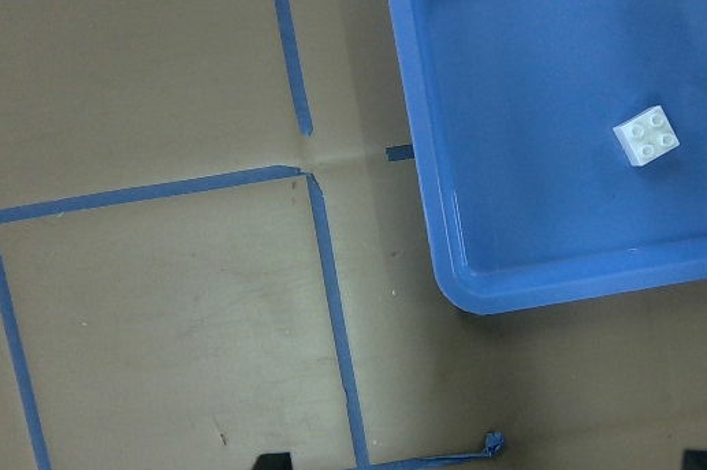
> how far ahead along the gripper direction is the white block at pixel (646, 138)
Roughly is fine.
30cm
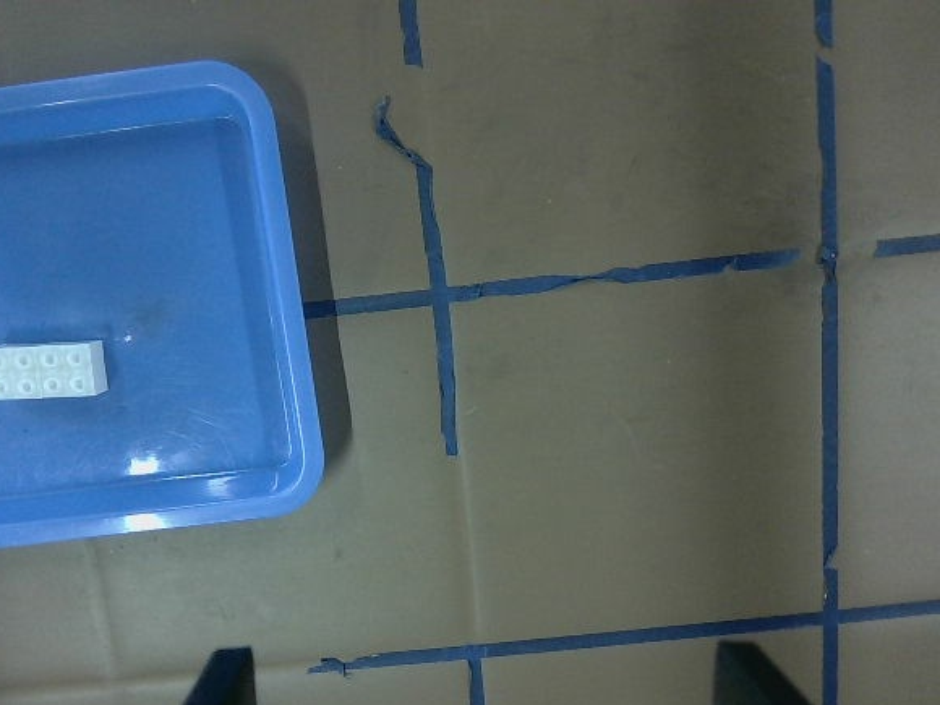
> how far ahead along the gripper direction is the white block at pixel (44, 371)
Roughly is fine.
30cm
